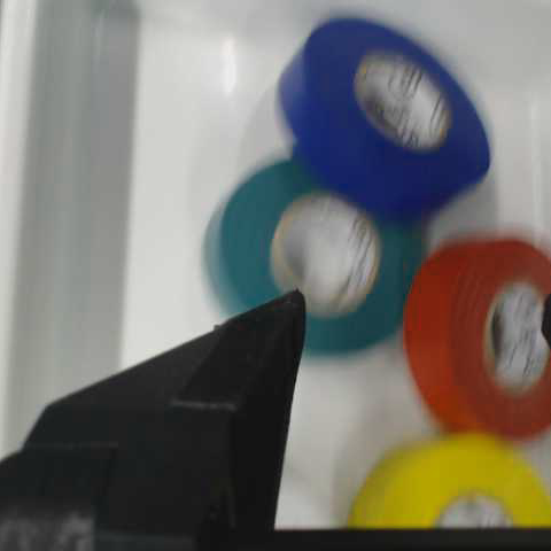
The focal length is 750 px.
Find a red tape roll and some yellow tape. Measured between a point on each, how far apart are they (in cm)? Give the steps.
Red tape roll: at (486, 370), depth ≈ 24.0 cm
Yellow tape: at (406, 493), depth ≈ 23.4 cm
Gap in the image plane ≈ 4.6 cm
Depth gap = 24.0 - 23.4 = 0.6 cm
Total distance = √(gap in the image plane² + depth gap²) = √(4.6² + 0.6²) = 4.6 cm
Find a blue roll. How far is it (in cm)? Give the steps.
Position in the image: (386, 126)
Edge pixels: (308, 36), (446, 200)
Size in the image = √((446 - 308)² + (200 - 36)²) = 214 px
Real size ≈ 6.6 cm
Depth = focal length · real size / size in the image = 750 · 6.6 / 214 = 23.1 cm
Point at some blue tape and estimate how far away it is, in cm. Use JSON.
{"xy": [240, 232], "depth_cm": 22.8}
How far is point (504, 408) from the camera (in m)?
0.244
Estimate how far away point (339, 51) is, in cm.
23.1
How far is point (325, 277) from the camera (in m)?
0.242
